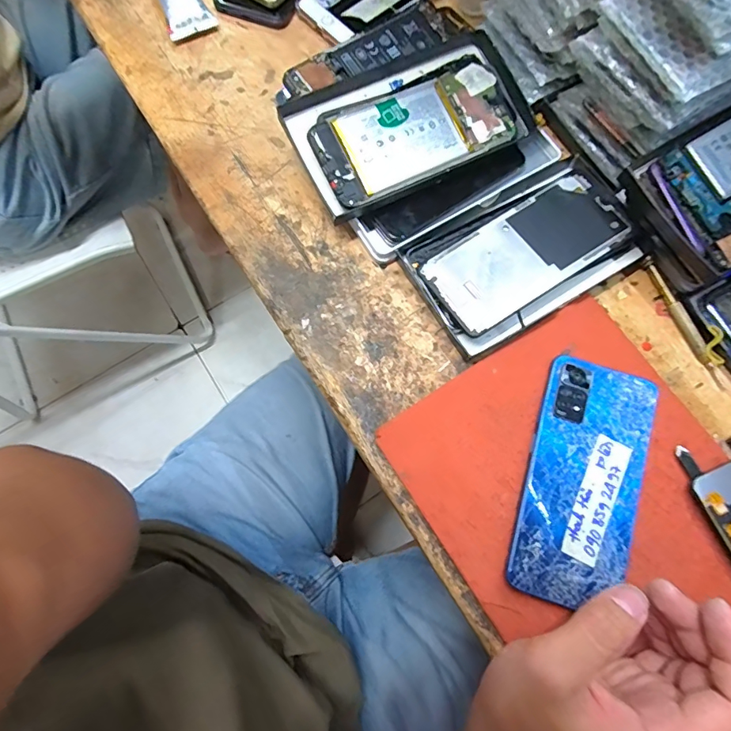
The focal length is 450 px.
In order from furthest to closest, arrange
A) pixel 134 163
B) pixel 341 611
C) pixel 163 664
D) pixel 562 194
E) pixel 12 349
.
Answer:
pixel 12 349 > pixel 134 163 > pixel 341 611 > pixel 562 194 > pixel 163 664

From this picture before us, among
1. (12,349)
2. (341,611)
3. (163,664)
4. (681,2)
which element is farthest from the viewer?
(12,349)

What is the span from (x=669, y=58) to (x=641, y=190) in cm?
7.8

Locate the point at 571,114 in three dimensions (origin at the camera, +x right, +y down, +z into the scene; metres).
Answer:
(0.170, -0.207, 0.369)

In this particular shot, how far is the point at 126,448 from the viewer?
1025 millimetres

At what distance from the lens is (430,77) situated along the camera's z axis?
1.178 ft

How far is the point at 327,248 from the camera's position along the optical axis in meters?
0.36

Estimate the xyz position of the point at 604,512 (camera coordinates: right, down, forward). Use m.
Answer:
(0.159, 0.097, 0.297)

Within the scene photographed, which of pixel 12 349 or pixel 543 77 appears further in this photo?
pixel 12 349

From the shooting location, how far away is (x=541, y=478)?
30.0cm

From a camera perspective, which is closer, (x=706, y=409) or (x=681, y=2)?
(x=681, y=2)

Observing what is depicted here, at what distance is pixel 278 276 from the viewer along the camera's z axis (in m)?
0.36

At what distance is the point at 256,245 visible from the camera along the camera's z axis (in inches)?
14.28

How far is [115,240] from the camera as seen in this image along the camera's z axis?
681 mm

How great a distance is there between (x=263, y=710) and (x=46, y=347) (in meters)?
0.99

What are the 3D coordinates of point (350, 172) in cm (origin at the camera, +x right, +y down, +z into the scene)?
(-1.2, -14.7, 34.0)

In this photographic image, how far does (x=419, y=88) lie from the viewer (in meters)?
0.35

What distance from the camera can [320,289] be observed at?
1.160 ft

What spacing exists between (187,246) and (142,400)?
398 millimetres

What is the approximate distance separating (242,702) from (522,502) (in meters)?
0.25

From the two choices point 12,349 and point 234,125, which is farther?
point 12,349

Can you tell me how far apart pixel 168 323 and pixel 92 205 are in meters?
0.74

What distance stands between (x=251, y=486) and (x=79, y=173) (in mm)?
492
